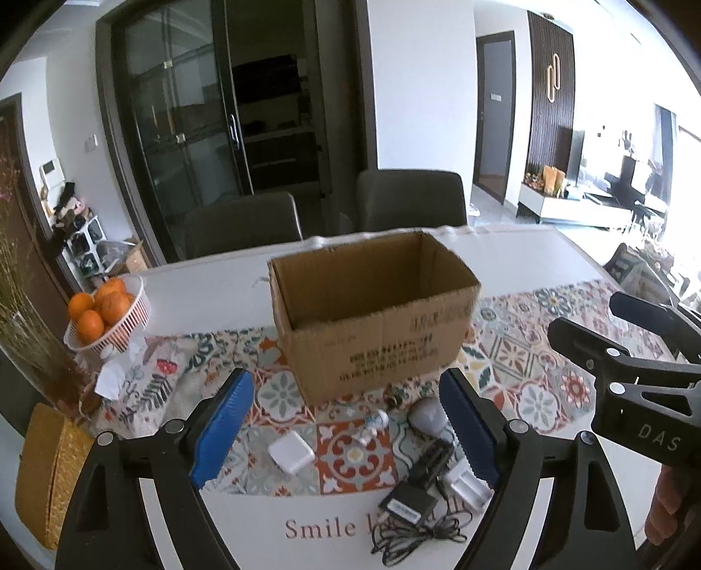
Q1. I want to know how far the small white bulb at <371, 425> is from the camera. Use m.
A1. The small white bulb at <371, 425> sits about 0.299m away.

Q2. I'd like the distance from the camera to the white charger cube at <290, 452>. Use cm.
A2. Roughly 27.0cm from the viewpoint.

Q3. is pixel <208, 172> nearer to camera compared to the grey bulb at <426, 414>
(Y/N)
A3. N

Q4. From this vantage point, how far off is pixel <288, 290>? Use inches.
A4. Close to 15.5in.

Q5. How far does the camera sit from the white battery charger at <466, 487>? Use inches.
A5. Roughly 9.3in from the viewpoint.

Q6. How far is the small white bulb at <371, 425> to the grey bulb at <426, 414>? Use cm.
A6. The distance is about 7.0cm.

